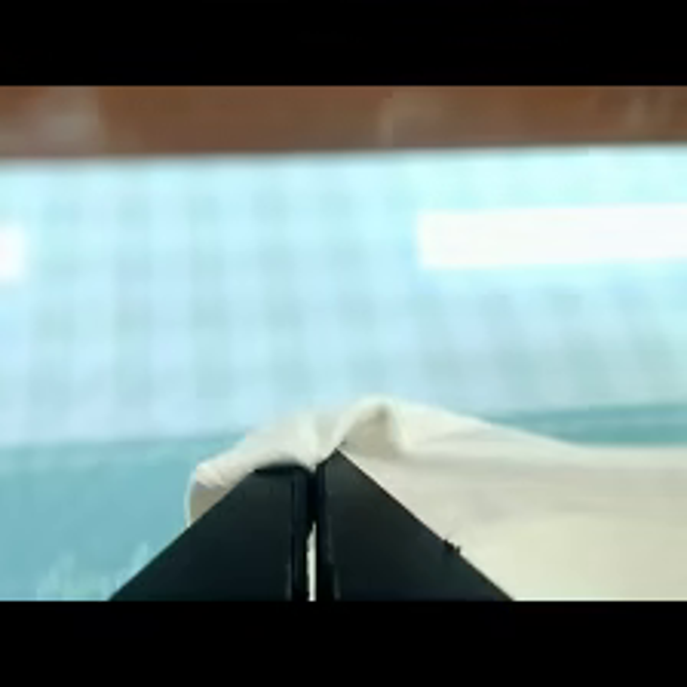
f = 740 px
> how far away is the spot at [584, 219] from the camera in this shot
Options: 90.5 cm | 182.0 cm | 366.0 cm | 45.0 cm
90.5 cm
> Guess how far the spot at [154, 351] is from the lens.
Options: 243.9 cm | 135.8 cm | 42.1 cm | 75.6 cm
75.6 cm
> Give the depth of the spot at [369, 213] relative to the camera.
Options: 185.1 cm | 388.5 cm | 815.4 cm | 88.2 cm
88.2 cm
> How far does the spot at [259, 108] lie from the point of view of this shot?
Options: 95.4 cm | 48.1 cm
95.4 cm
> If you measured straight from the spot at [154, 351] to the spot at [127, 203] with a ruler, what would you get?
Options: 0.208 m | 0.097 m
0.208 m
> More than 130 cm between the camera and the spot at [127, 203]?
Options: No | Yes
No
